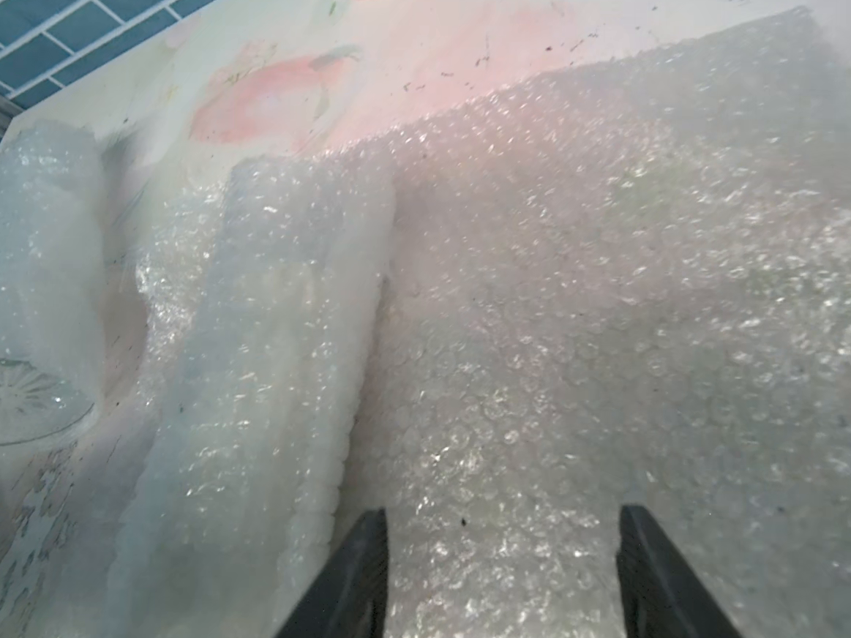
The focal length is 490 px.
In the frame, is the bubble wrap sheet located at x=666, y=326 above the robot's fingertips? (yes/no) Yes.
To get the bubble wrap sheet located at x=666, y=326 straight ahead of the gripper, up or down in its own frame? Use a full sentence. For pointing at the bubble wrap sheet located at x=666, y=326, the required vertical shift in the tool frame is down.
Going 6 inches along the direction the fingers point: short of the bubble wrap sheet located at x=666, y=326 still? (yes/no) no
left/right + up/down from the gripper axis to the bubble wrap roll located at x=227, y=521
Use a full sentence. The sideways and vertical offset from the gripper's axis to the bubble wrap roll located at x=227, y=521 is 3.7 inches to the left and 2.8 inches down.
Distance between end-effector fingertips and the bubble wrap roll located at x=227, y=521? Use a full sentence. Right now, the bubble wrap roll located at x=227, y=521 is 5.0 inches from the gripper tips.
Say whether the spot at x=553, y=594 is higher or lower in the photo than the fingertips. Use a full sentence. In the photo, the spot at x=553, y=594 appears lower than the fingertips.
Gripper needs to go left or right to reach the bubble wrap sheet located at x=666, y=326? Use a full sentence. For alignment with the bubble wrap sheet located at x=666, y=326, the direction of travel is right.
